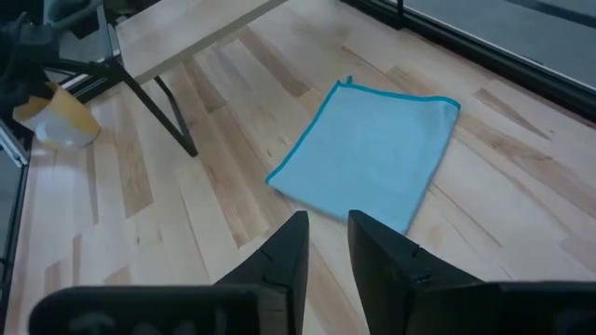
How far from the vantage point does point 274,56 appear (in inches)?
22.38

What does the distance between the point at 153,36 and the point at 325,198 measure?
0.323 metres

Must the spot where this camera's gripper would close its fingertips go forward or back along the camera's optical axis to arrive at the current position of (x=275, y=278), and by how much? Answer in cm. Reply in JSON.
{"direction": "back", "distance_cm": 4.9}

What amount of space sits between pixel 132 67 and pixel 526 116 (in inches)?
18.91

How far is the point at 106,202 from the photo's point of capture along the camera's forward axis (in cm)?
47.3

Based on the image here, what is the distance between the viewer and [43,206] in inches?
20.26

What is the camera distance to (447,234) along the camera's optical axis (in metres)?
0.301

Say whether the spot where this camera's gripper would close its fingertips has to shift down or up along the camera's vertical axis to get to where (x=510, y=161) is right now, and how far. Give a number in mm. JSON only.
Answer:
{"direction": "up", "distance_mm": 27}

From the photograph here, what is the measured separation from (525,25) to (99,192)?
2121mm

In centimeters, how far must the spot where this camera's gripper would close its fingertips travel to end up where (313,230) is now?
24.3

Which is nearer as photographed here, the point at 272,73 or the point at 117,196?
the point at 117,196

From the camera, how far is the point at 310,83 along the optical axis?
494 millimetres

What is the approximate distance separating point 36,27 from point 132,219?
338mm

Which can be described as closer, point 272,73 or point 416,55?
point 416,55

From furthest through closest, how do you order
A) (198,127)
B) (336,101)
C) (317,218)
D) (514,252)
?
(198,127), (336,101), (317,218), (514,252)

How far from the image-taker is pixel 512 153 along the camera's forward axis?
329mm

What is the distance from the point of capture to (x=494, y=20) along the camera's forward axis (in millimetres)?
1741

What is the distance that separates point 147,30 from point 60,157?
34.2 cm

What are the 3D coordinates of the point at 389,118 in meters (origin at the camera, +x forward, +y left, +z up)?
(0.398, -0.120, 0.066)

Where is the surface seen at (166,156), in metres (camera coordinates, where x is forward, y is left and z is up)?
(0.495, 0.217, 0.020)

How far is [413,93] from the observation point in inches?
16.49

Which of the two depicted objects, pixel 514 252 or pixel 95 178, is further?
pixel 95 178

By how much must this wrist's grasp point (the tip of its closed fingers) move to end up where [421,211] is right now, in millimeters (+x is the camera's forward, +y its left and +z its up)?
(213, -120, -27)

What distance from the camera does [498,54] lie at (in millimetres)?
399

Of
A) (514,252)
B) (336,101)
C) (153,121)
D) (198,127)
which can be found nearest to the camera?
(514,252)

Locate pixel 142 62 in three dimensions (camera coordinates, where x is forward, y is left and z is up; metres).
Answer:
(0.377, 0.195, 0.133)
